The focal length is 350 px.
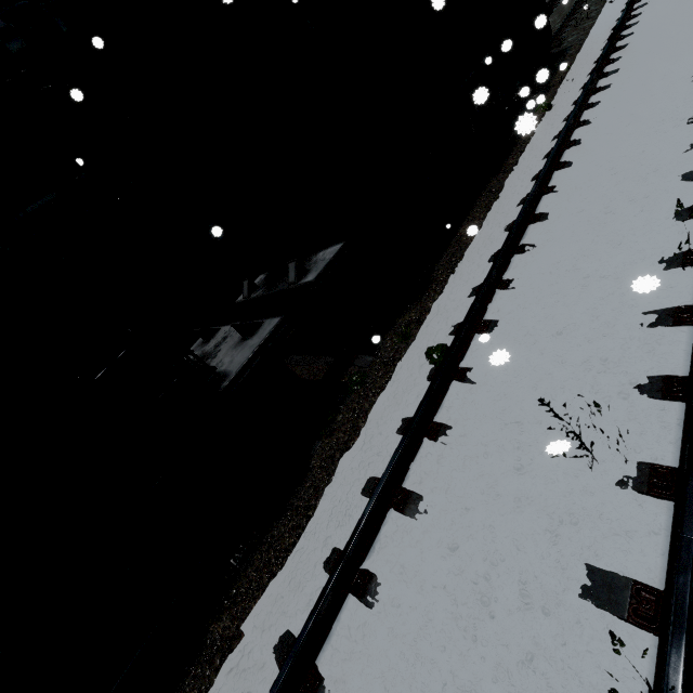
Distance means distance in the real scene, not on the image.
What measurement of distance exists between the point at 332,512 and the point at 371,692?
1.52 meters

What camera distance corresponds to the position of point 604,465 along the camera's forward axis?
2.51 meters

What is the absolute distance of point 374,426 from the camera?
4.38 meters

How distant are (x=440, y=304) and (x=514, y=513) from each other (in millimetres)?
3347

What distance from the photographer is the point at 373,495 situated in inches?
129

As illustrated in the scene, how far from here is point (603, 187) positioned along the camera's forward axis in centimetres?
484

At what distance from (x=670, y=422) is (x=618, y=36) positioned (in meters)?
11.4

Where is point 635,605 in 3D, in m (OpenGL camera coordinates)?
(1.59, -1.43, -1.91)

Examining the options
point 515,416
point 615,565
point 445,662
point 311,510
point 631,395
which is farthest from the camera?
point 311,510

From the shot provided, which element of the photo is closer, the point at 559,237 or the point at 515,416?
the point at 515,416

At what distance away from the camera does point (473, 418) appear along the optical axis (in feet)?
11.3

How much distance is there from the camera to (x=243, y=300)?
6559mm

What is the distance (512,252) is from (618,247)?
4.18 ft

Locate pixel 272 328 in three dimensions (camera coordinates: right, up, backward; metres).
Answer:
(-0.93, 0.22, -4.36)

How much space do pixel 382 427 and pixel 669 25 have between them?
10655 mm

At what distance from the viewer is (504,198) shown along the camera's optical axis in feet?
21.7

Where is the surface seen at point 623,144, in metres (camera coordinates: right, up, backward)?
(4.22, 3.08, -5.29)

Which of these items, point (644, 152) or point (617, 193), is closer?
point (617, 193)

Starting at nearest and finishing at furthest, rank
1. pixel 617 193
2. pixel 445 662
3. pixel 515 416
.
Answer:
pixel 445 662, pixel 515 416, pixel 617 193

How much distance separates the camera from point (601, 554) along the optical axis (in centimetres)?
219

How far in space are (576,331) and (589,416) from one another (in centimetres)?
117

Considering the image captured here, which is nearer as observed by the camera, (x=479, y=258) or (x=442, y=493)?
(x=442, y=493)

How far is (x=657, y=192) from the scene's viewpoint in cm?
414
